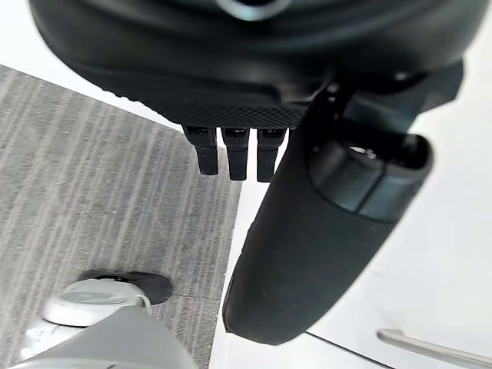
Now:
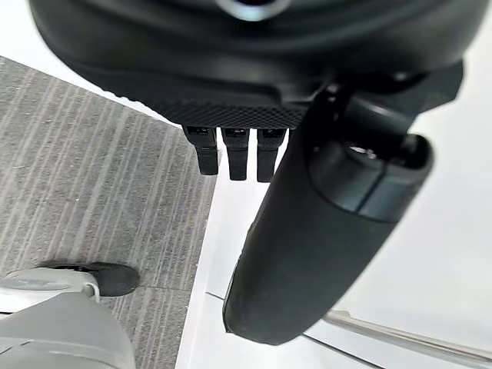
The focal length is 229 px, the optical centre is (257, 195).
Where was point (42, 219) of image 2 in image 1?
[83, 231]
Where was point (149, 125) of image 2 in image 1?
[177, 139]
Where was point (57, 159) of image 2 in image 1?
[95, 174]
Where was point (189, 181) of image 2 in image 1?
[215, 192]
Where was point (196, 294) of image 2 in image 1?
hidden
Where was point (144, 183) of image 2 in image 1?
[174, 195]
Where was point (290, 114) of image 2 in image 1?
on the gripper
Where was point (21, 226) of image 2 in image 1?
[64, 238]
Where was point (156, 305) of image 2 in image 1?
[188, 314]
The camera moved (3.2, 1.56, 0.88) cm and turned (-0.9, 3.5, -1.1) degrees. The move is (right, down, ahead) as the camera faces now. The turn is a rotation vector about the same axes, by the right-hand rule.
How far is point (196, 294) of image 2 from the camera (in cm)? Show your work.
Same point in image 1: hidden, so can't triangulate
Estimated depth ≈ 54.9 cm
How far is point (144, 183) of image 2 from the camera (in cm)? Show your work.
Same point in image 1: (174, 195)
Lens distortion: small
Corrected for the turn = (174, 195) rotated by (0.9, -3.5, 1.1) degrees = (158, 190)
Disparity in x = 158 - 144 = 14 px
Pixels from centre = 158 - 257 = -99 px
Depth = (focal length × move right - pixels from centre × move ahead) / disparity = (229 × 3.2 - (-99) × 0.88) / 14 = (732.8 - (-87.12)) / 14 = 819.92 / 14 = 58.6 cm
